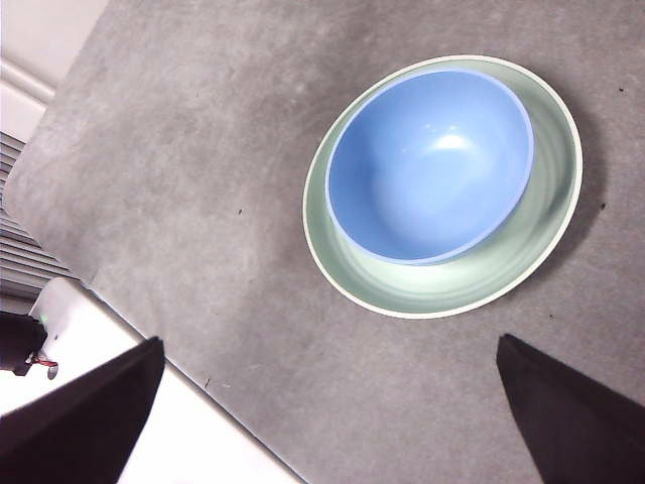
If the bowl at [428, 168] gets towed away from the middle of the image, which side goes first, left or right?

right

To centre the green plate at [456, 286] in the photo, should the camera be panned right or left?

right

